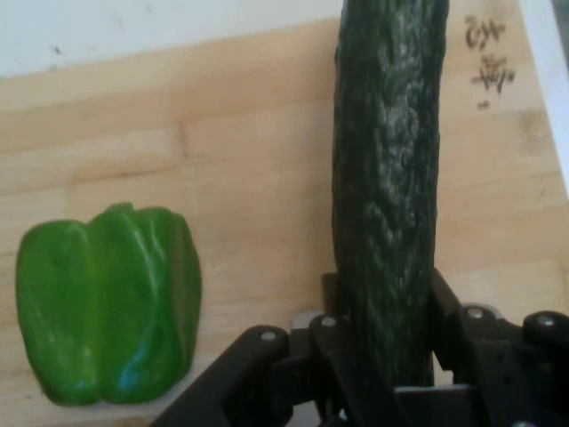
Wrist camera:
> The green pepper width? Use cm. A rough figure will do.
7 cm
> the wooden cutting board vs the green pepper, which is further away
the wooden cutting board
